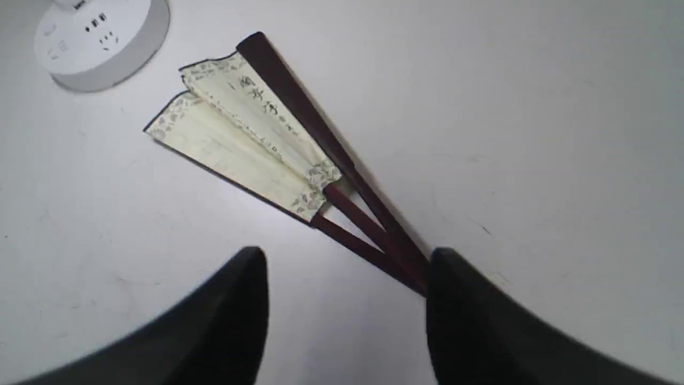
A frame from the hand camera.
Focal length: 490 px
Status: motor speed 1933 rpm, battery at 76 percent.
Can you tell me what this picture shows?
A partly opened folding fan with dark reddish-brown ribs lies on a pale surface, with a round white power strip in the top left corner and two dark gripper fingers at the bottom.

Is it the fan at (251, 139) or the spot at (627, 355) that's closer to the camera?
The spot at (627, 355) is closer.

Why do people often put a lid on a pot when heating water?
A lid keeps heat and steam in, so the water boils sooner and less energy is used.

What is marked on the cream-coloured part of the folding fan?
It has dark brush-style written characters, with a mottled floral-looking pattern near the edges.

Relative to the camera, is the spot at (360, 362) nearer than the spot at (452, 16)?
Yes

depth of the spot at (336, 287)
I'd estimate 35.7 cm.

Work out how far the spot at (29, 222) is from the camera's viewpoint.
About 46.6 cm.

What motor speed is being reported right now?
The reported motor speed is 1933 rpm.

